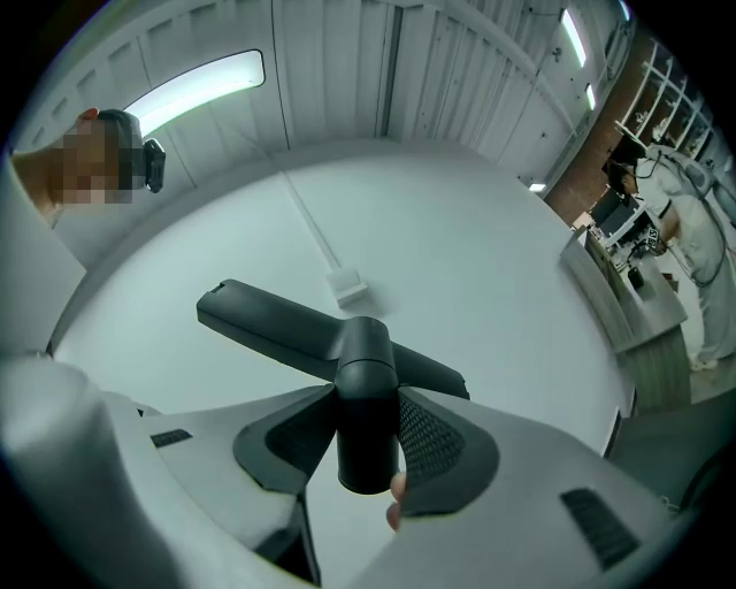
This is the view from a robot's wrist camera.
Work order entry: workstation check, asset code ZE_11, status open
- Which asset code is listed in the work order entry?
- The asset code listed is ZE_11.
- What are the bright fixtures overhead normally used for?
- They are used to light up the room.
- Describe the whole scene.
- A wide fisheye view shows pale gripper jaws with dark textured pads around a black T-shaped attachment. A person with a device strapped to their head is at the left, and another person in light clothing is by a desk at the right. Bright lights and pale panels are visible along the top.
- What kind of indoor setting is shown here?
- A workshop or lab-like workspace
- Which is farther from the spot the photo was taken from, point (481, 258) or point (457, 301)? Format: JSON
- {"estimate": "point (481, 258)"}
- Please give distance of the black floor nozzle at (366, 380) from point (412, 315). (Unit: cm) No need to be exact. Format: JSON
- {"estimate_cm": 37}
